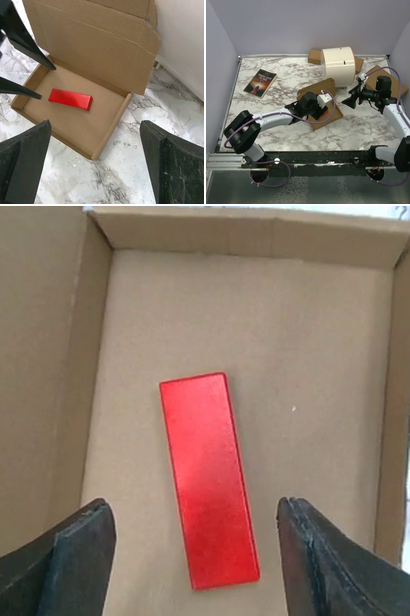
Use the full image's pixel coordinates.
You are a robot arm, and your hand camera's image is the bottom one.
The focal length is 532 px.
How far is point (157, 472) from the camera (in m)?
0.232
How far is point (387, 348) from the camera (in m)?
0.231
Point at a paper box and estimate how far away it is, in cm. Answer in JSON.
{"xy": [325, 356], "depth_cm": 23.3}
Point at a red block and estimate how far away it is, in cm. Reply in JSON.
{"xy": [209, 478], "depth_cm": 21.5}
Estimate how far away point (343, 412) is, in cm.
23.1
